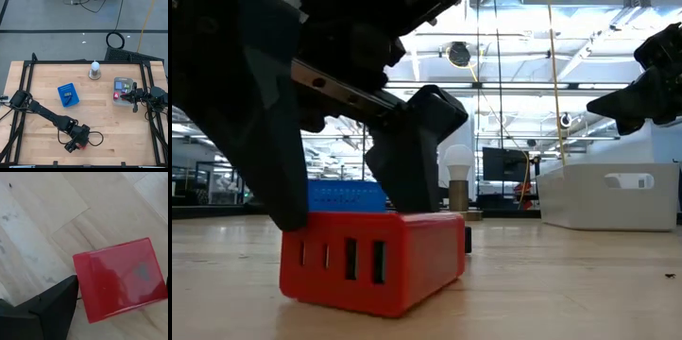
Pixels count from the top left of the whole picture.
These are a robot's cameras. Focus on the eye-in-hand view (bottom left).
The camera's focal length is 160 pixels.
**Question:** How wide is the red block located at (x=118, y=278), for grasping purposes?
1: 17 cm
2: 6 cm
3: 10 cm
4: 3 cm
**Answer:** 2

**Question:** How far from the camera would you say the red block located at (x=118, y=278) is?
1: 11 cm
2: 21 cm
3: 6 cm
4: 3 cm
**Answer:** 1

